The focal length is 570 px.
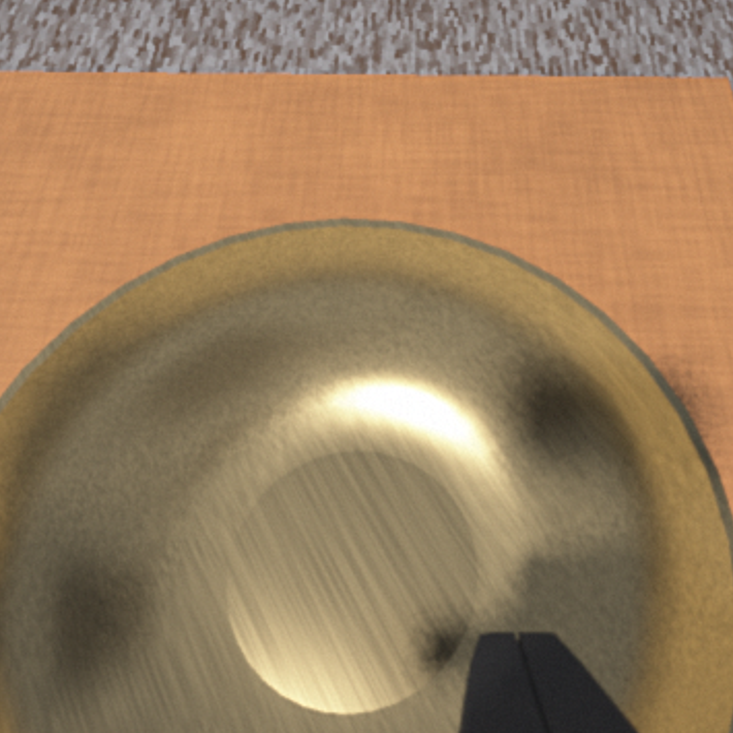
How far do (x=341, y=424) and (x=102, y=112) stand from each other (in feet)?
0.632

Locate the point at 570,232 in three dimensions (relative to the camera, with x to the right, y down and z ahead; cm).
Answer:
(8.4, -5.5, 23.0)

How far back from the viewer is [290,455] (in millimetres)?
195

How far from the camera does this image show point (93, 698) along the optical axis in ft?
0.511

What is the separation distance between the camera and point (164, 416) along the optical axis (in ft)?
0.618

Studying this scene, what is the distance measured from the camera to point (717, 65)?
58.92 inches

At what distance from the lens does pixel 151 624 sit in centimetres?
17.2

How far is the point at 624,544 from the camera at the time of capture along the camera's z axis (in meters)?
0.154

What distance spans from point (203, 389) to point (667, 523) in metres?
0.145

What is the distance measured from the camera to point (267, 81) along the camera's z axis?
0.281 metres

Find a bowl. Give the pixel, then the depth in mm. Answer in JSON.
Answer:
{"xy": [290, 599], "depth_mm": 175}

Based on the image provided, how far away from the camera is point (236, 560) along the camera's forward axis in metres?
0.182

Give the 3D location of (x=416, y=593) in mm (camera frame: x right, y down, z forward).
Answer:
(16, 70, 172)

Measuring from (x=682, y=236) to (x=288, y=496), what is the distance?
18.5cm
